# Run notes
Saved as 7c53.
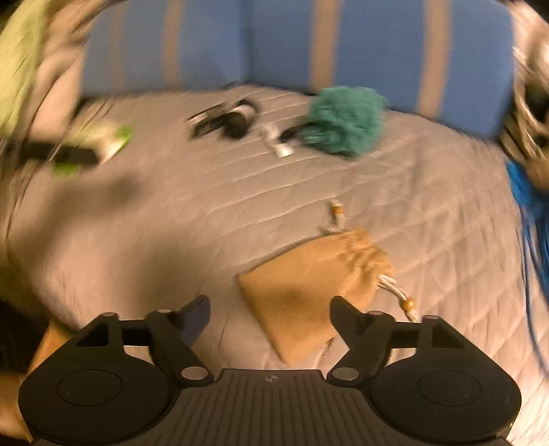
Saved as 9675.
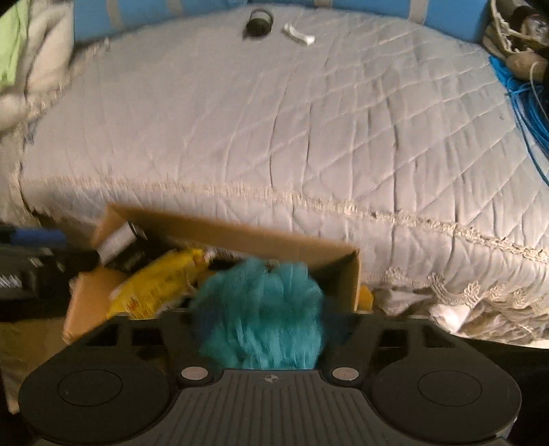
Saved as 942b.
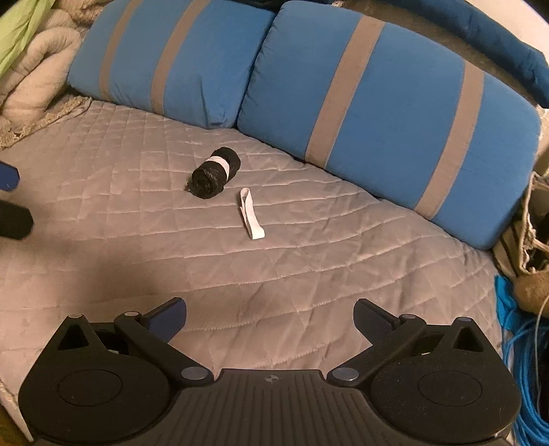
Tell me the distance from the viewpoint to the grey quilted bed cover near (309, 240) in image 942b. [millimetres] That's 325 mm.
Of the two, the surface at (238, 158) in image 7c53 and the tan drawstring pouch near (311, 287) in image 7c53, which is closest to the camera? Going with the tan drawstring pouch near (311, 287) in image 7c53.
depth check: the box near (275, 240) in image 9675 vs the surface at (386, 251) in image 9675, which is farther The surface at (386, 251) in image 9675 is the farther one.
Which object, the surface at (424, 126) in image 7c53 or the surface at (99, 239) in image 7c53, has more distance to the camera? Probably the surface at (424, 126) in image 7c53.
